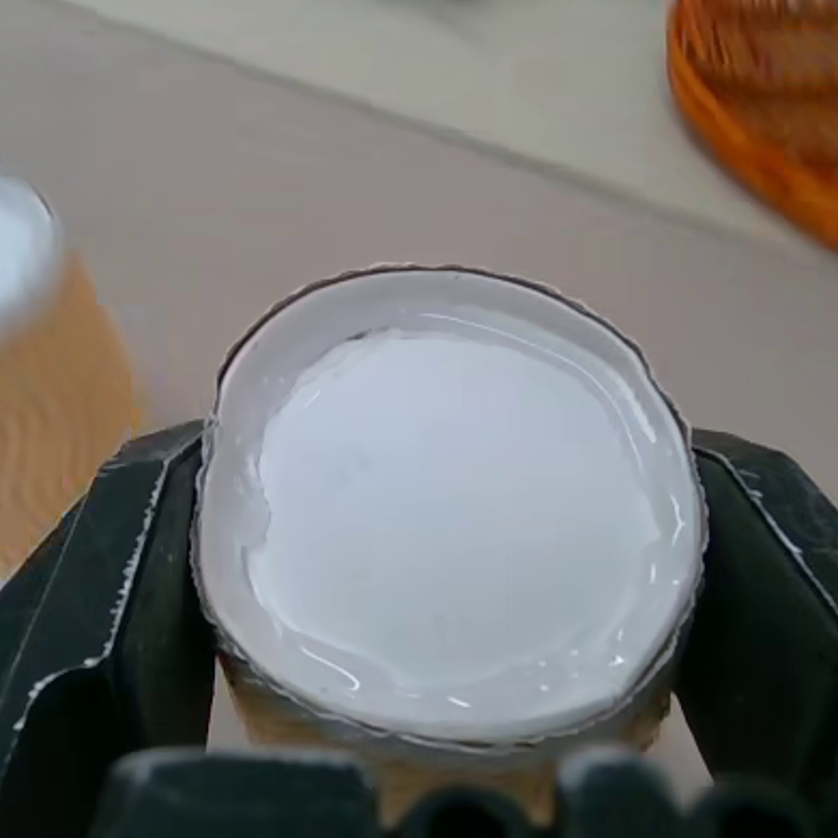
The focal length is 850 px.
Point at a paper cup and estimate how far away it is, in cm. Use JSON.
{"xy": [450, 521], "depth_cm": 8.0}
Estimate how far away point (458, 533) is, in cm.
7.9
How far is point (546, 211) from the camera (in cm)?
30.7
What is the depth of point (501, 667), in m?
0.07
